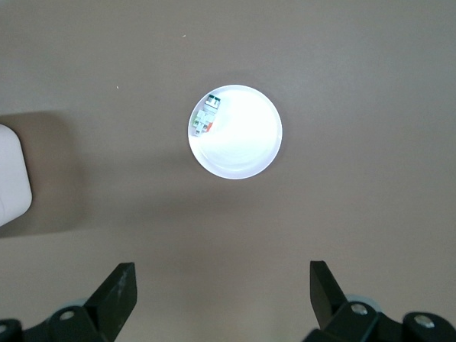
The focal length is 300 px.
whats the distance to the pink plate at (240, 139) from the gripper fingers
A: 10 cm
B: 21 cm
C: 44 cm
C
